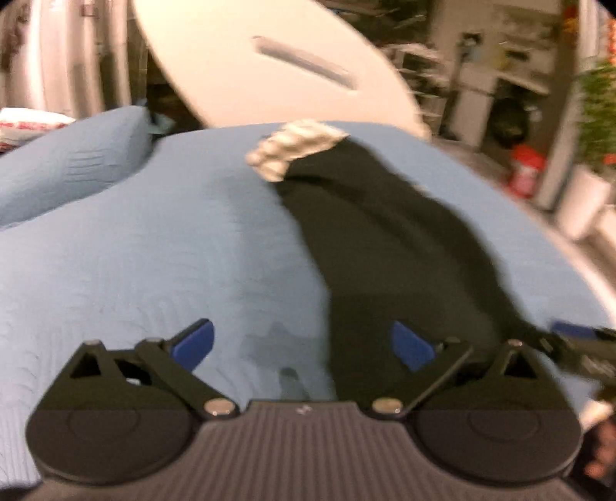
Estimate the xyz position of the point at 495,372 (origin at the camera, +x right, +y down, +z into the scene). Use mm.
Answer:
(55, 31, 67)

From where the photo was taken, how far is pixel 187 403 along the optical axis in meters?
0.061

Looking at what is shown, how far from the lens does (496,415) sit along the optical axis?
48 mm

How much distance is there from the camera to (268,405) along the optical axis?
6.3 centimetres

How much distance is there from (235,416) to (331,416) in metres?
0.022

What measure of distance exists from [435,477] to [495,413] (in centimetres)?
2.4

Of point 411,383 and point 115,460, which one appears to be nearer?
point 115,460

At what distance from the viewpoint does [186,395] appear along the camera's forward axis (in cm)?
6.4

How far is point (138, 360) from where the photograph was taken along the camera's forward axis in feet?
0.265

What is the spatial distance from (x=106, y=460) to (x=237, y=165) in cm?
55.0

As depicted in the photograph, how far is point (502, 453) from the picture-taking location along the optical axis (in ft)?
0.124

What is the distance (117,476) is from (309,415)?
44 millimetres

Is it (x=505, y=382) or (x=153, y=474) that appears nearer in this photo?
(x=153, y=474)

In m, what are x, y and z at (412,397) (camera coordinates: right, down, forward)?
(0.027, 0.034, 0.065)

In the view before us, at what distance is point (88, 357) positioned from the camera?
0.240 ft

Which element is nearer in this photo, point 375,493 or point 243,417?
point 375,493

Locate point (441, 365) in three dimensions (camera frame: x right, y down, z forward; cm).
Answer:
(4.1, 3.1, 7.8)

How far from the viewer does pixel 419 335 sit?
112mm

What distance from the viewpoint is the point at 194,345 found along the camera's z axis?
0.365ft
